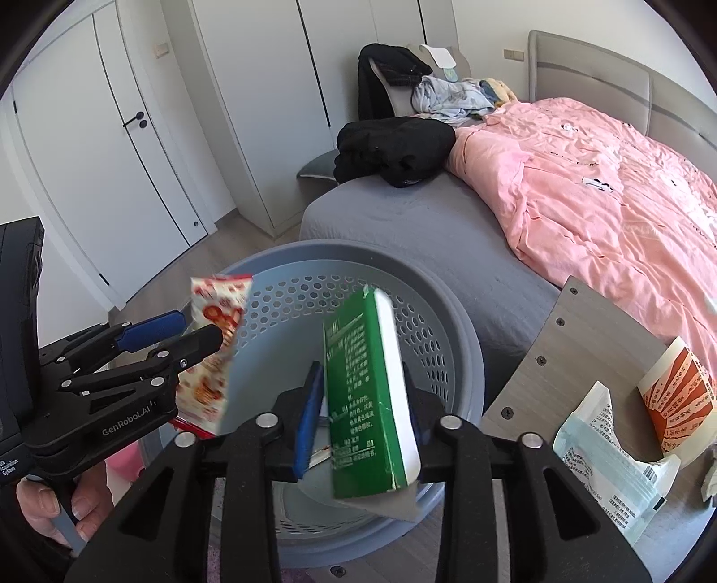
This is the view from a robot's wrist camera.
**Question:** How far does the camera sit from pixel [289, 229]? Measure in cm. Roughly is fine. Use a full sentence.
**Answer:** Relative to the camera, pixel [289, 229] sits at a depth of 147 centimetres.

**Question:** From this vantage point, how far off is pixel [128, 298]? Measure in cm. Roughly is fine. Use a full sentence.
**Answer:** The distance between the lens and pixel [128, 298] is 141 centimetres.

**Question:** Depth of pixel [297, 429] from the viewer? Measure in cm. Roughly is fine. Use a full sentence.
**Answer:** Pixel [297, 429] lies at roughly 8 centimetres from the camera.

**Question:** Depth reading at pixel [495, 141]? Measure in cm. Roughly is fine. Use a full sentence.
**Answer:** The range from the camera to pixel [495, 141] is 50 centimetres.

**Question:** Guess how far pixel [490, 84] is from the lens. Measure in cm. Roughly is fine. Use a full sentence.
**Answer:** The image puts pixel [490, 84] at a depth of 106 centimetres.

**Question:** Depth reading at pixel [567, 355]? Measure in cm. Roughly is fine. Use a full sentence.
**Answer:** The camera is separated from pixel [567, 355] by 16 centimetres.

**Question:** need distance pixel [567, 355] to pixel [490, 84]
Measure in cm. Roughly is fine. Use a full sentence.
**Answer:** Measured in 3D, the distance from pixel [567, 355] to pixel [490, 84] is 165 centimetres.

